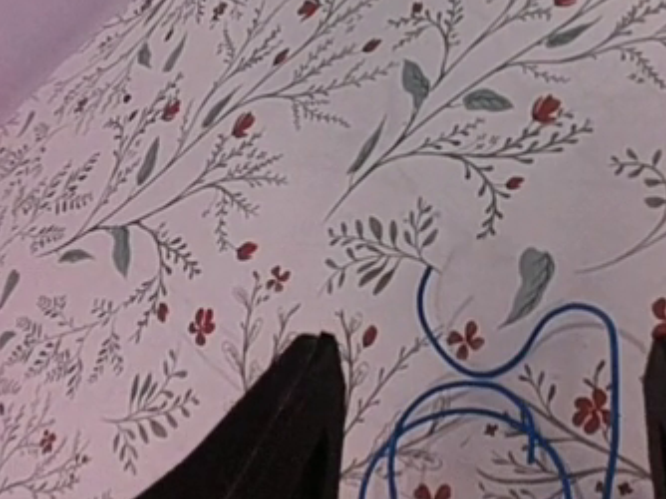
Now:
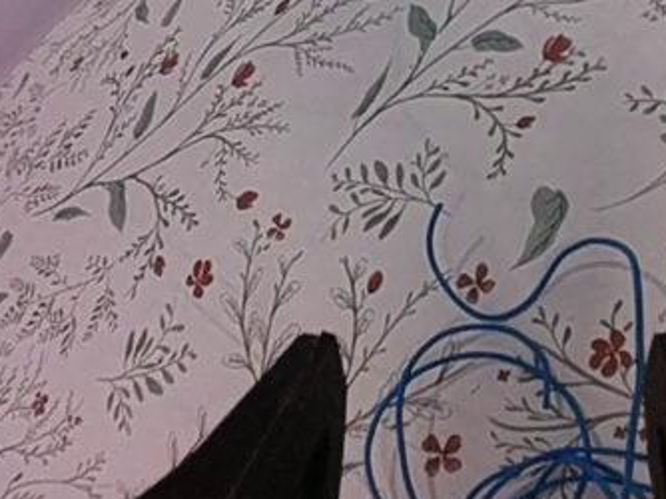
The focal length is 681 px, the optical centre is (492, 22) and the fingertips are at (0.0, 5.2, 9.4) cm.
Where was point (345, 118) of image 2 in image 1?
[341, 173]
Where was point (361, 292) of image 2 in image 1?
[357, 345]
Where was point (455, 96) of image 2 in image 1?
[447, 155]
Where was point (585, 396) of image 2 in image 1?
[568, 451]
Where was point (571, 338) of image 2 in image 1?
[555, 395]
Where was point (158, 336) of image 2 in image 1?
[162, 381]
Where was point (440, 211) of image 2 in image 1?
[431, 270]
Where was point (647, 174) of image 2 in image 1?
[630, 237]
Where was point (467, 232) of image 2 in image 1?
[457, 290]
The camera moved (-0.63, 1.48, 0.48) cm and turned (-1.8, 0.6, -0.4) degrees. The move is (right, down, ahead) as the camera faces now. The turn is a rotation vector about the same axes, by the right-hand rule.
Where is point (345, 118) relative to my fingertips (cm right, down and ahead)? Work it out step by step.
Match in image 1: (341, 173)
Lens distortion: too large to triangulate
Estimated depth ≈ 27.0 cm
Right of the camera = (x - centre x) · depth / focal length = (345 - 492) · 27.0 / 681 = -5.8 cm
Down from the camera = (y - centre y) · depth / focal length = (118 - 22) · 27.0 / 681 = 3.8 cm
From the fingertips = (right, down, depth) - fingertips = (-5.8, 3.8, 27.0) - (0.0, 5.2, 9.4) = (-5.8, -1.4, 17.6) cm
Between the fingers? no
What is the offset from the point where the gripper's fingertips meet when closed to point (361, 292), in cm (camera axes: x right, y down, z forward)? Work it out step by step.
Match in image 1: (357, 345)
Lens distortion: too large to triangulate
Estimated depth ≈ 21.7 cm
Right of the camera ≈ -4.4 cm
Down from the camera ≈ 9.2 cm
From the fingertips = (right, down, depth) - fingertips = (-4.4, 9.2, 21.7) - (0.0, 5.2, 9.4) = (-4.4, 4.0, 12.3) cm
Between the fingers? no
